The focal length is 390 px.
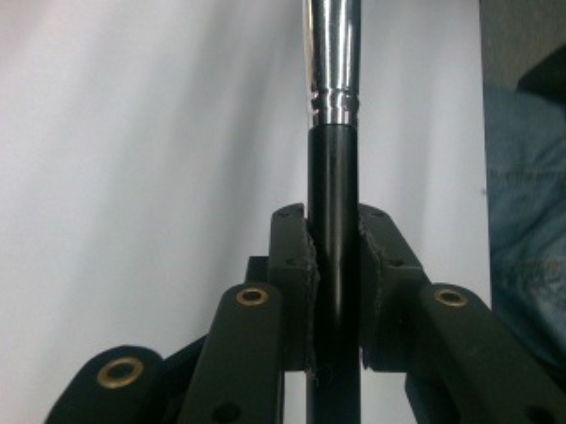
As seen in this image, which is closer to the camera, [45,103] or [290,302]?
[290,302]

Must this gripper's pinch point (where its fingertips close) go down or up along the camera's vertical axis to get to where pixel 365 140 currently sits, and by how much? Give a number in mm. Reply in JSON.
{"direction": "up", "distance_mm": 46}

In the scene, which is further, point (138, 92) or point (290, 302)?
point (138, 92)

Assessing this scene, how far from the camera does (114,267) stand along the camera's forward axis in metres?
0.182

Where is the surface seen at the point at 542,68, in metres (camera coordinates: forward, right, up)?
(0.362, 0.251, 0.140)

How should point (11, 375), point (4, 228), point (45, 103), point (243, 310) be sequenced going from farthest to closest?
1. point (45, 103)
2. point (4, 228)
3. point (11, 375)
4. point (243, 310)

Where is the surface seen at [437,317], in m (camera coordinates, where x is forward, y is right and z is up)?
(0.065, 0.027, -0.018)

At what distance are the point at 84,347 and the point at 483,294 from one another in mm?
180

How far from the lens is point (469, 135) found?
20.5 centimetres

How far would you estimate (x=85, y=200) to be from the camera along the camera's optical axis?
19.5 centimetres

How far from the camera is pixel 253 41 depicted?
231 millimetres

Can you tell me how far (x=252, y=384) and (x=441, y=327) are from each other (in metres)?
0.032

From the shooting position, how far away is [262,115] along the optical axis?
0.211 metres

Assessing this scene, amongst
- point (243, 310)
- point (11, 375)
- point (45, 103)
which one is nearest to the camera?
point (243, 310)

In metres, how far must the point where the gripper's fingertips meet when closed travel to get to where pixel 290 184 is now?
0.086

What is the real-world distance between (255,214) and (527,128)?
247mm

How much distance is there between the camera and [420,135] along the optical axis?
0.673 feet

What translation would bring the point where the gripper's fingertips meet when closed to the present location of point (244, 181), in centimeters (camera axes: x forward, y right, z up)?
(8.4, -3.2, 2.3)

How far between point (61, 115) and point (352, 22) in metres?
0.184

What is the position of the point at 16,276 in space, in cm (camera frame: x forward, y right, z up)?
(18.2, -12.5, -3.0)

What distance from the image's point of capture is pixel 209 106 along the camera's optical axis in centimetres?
21.4

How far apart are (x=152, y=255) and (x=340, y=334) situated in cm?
12.3

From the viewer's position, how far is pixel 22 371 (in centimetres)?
16.7

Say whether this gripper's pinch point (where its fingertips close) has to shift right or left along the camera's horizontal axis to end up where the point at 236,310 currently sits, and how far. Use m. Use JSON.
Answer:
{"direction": "left", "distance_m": 0.021}

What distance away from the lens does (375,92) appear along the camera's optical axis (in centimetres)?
21.6

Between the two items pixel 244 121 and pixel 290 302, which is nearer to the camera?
pixel 290 302

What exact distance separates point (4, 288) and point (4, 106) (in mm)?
105
